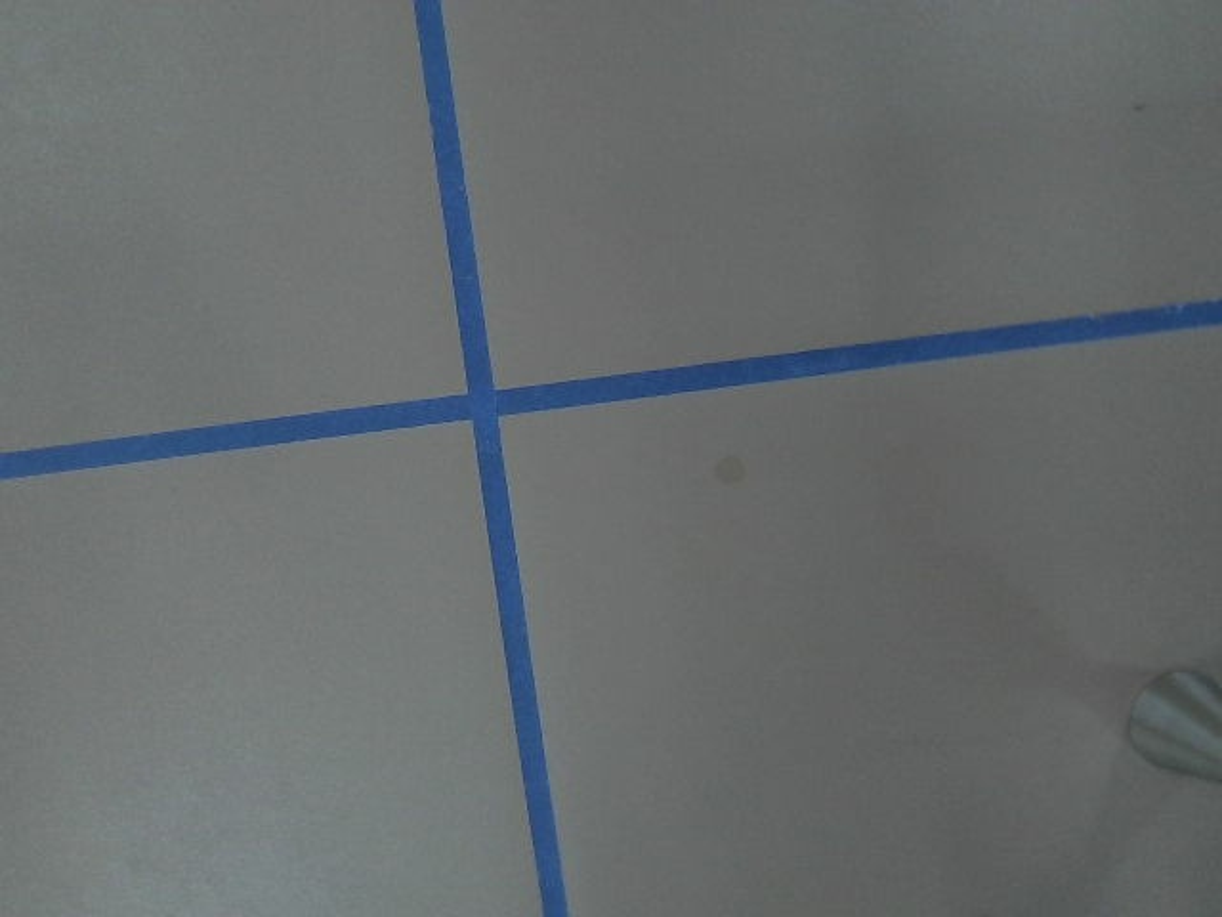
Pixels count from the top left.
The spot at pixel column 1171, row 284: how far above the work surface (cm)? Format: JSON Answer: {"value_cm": 0.0}
